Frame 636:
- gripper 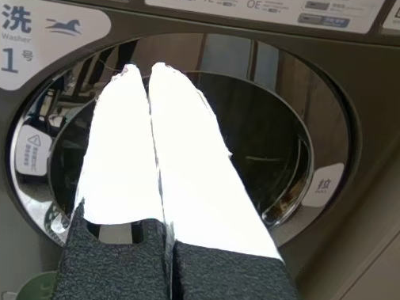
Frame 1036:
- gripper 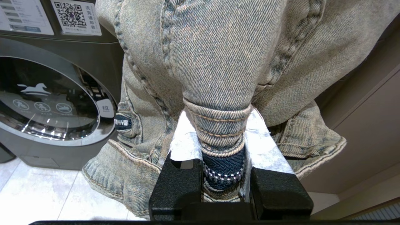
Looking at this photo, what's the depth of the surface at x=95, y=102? I'd say 73.8 cm.
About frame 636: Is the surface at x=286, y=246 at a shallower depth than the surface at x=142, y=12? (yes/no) No.
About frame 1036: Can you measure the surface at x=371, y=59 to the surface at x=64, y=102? ~103.0 cm
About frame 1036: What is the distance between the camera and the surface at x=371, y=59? Roughly 59.4 cm from the viewpoint.
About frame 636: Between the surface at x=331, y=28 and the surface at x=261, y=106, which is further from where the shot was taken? The surface at x=261, y=106 is the farther one.
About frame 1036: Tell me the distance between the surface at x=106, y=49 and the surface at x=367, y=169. Roughly 126.9 cm.
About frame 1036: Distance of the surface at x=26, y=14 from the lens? 48.5 cm from the camera.
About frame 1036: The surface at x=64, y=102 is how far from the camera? I'd estimate 74.4 cm.
